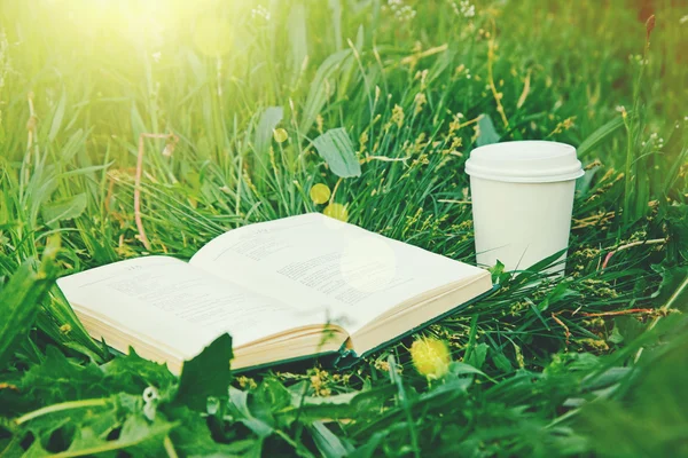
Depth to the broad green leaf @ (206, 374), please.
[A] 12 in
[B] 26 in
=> [B] 26 in
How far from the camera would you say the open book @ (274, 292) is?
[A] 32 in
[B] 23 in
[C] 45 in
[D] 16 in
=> [A] 32 in
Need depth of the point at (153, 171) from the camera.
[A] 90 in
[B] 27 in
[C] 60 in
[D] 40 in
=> [D] 40 in
